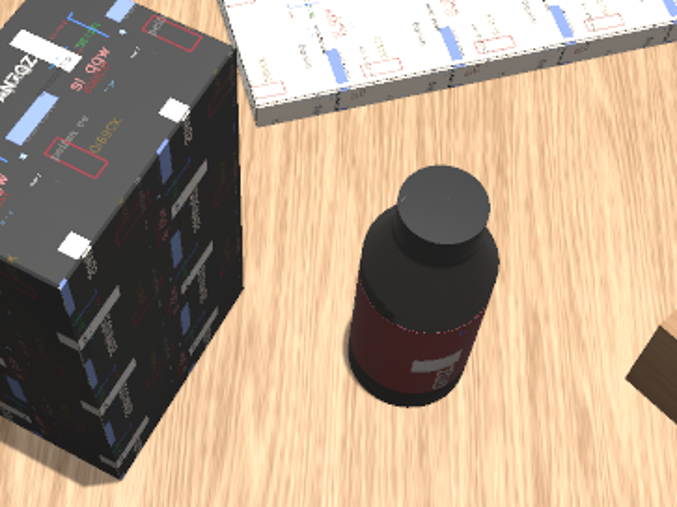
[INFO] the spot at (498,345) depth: 49 centimetres.
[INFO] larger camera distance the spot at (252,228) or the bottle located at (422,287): The spot at (252,228).
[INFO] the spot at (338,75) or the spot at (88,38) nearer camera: The spot at (88,38).
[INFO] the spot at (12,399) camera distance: 43 centimetres.
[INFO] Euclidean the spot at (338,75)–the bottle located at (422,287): 16 centimetres.
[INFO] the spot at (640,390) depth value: 48 centimetres.
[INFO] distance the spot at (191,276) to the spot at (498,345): 14 centimetres.
